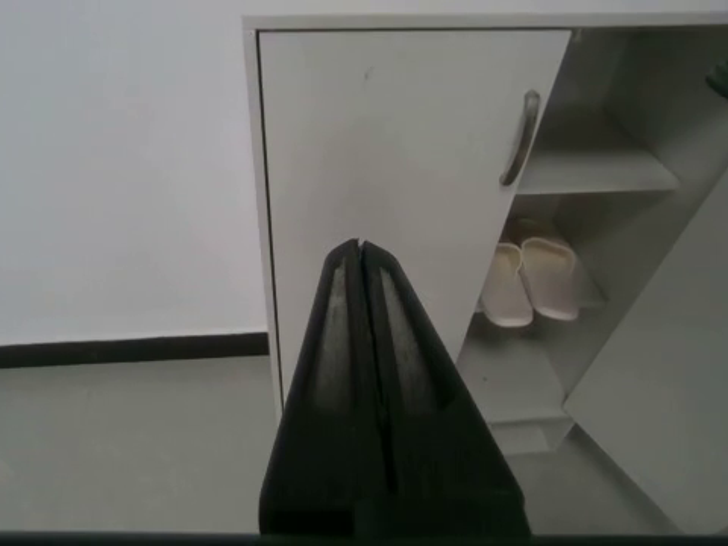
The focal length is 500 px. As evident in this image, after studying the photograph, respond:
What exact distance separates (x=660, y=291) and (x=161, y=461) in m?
0.873

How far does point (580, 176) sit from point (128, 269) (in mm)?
749

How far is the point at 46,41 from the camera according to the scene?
23.94 inches

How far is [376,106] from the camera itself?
0.416 meters

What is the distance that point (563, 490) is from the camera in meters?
0.963

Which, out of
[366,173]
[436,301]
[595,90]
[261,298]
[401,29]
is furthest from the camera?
[261,298]

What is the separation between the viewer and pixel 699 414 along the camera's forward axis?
2.278 ft

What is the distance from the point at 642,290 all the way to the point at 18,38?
897 mm

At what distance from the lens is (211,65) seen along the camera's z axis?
659 millimetres

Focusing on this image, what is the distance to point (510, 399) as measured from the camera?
93.0cm

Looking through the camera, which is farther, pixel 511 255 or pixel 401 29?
pixel 511 255

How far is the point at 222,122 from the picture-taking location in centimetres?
71.5

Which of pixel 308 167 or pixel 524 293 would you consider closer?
pixel 308 167

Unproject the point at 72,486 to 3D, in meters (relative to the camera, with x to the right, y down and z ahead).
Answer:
(-0.540, 0.395, 0.868)

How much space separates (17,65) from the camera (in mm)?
622

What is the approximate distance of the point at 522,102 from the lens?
445mm

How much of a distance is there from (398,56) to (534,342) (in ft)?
2.511

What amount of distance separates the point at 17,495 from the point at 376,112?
3.094 feet

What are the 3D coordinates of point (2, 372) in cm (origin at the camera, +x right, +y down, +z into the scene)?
(-78.3, 21.5, 100.6)

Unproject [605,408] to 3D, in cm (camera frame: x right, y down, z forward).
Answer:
(38.6, 21.8, 83.1)

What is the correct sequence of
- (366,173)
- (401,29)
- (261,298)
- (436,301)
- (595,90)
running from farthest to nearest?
(261,298)
(595,90)
(436,301)
(366,173)
(401,29)

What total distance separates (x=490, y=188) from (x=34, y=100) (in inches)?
24.47
